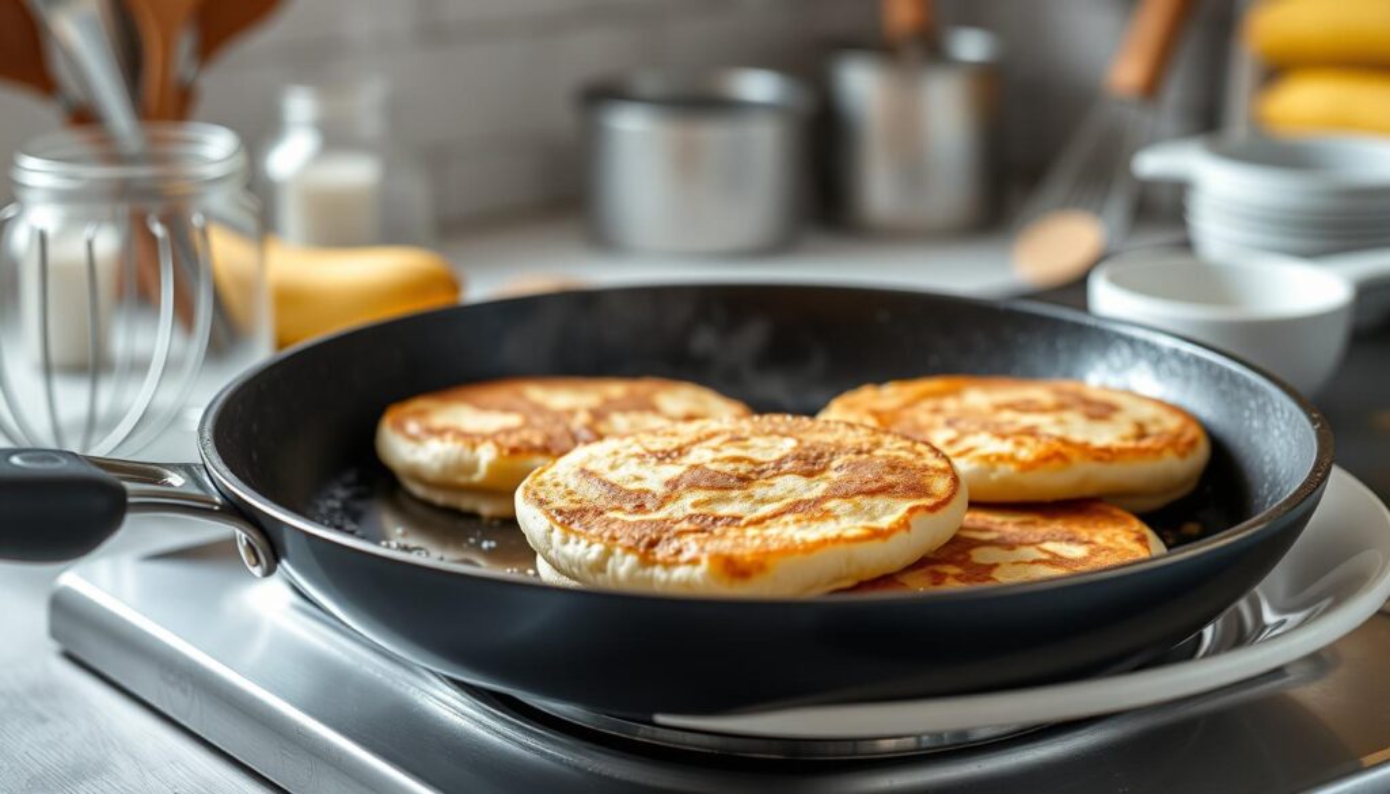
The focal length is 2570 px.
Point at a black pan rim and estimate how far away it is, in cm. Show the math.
Pixel: (866, 599)
Edge pixels: (208, 464), (1325, 473)
Size in the image = √((1325 − 208)² + (473 − 464)²) = 1117 px
True size ≈ 30.4 cm
Distance = focal length × true size / size in the image = 2570 × 30.4 / 1117 = 69.9 cm
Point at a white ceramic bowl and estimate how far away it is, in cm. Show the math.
Pixel: (1234, 307)
Edge pixels: (1090, 277), (1348, 333)
Size in the image = √((1348 − 1090)² + (333 − 277)²) = 264 px
True size ≈ 9.7 cm
Distance = focal length × true size / size in the image = 2570 × 9.7 / 264 = 94.4 cm
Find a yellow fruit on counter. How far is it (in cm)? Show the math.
Pixel: (334, 281)
Edge pixels: (215, 276), (459, 289)
Size in the image = √((459 − 215)² + (289 − 276)²) = 244 px
True size ≈ 10.0 cm
Distance = focal length × true size / size in the image = 2570 × 10.0 / 244 = 105.3 cm
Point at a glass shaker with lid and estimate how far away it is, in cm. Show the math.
Pixel: (342, 170)
Edge pixels: (291, 86), (386, 242)
Size in the image = √((386 − 291)² + (242 − 86)²) = 183 px
True size ≈ 8.8 cm
Distance = focal length × true size / size in the image = 2570 × 8.8 / 183 = 123.6 cm
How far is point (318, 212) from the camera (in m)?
1.22
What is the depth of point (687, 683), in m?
0.66
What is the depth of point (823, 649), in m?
0.65
